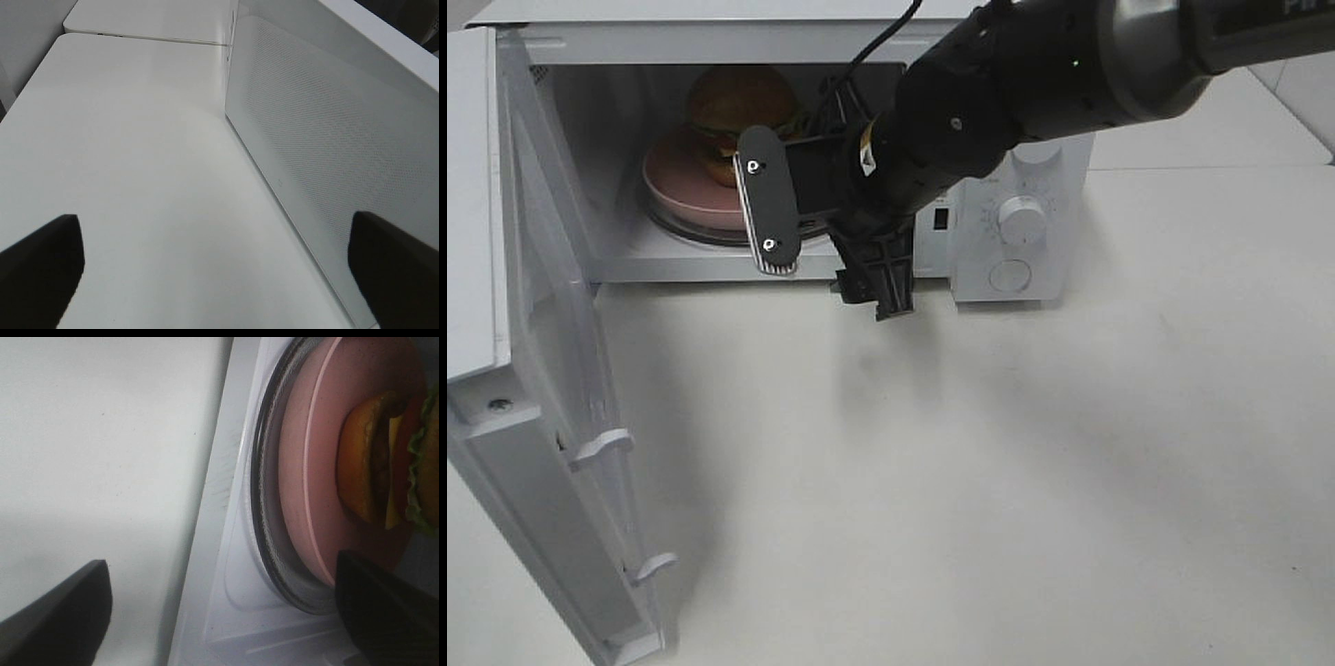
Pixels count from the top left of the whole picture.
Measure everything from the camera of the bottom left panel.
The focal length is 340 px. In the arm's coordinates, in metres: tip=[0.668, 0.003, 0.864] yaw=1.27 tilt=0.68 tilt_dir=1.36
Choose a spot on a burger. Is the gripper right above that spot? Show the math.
Burger: pixel (374, 466)
Going straight down, the gripper lands at: (90, 492)
Error right in the image ≈ 0.168 m
Error up in the image ≈ 0.008 m
Image right, in the arm's axes = (cos(yaw), sin(yaw)) = (cos(1.27), sin(1.27)) = (0.296, 0.955)
Image up, in the arm's axes = (-sin(yaw), cos(yaw)) = (-0.955, 0.296)
Move = error right * image right + error up * image up = 0.168 * (0.296, 0.955) + 0.008 * (-0.955, 0.296) = (0.042, 0.163) m
Goal = tip + move = (0.668, 0.003) + (0.042, 0.163) = (0.710, 0.166) m
Distance to move = sqrt(0.042^2 + 0.163^2) = 0.168 m
Lined up (within 0.02 m)? 0.168 >= 0.02, so no
